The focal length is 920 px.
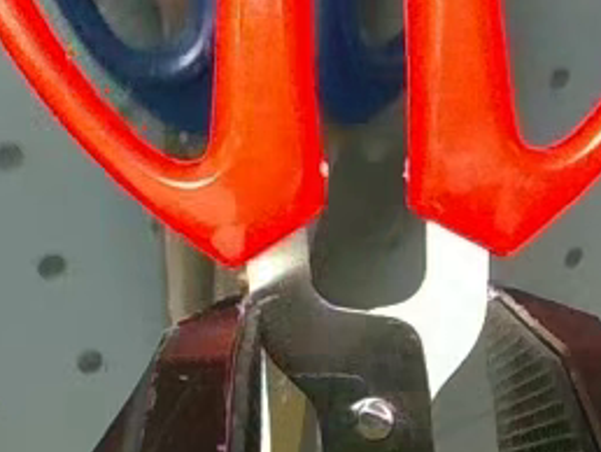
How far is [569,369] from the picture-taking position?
0.264 ft

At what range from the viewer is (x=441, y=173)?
0.094 m

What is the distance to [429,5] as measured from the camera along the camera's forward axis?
3.54 inches

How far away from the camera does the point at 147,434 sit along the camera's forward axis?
0.074 m

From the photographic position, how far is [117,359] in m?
0.199

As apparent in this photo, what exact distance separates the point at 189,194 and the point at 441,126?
1.08 inches

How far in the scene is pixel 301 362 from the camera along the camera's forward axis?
0.322 ft

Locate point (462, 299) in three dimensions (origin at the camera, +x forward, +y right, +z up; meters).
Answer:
(0.099, 0.017, -0.008)

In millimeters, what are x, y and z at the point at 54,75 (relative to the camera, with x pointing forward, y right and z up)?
(124, -33, 20)

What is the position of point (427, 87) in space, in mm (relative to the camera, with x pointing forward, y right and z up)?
(92, 12, 14)

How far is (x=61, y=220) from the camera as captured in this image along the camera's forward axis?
182 mm

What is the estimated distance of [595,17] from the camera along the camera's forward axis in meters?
0.210

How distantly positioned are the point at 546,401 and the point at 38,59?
8.1 centimetres

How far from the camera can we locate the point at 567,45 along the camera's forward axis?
8.24 inches

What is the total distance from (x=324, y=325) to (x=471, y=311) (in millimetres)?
16
